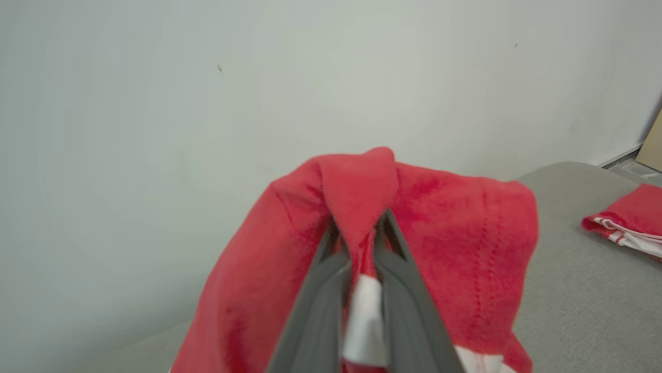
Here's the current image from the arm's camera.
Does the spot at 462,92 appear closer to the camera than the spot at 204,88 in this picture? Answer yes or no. no
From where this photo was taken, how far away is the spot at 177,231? about 49.4 centimeters
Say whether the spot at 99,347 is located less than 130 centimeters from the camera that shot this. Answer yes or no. yes
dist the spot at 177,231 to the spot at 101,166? about 13.8 centimeters
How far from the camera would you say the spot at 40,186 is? about 39.4 centimeters
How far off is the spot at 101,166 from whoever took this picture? about 41.2 centimeters
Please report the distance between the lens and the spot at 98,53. about 36.1 centimeters
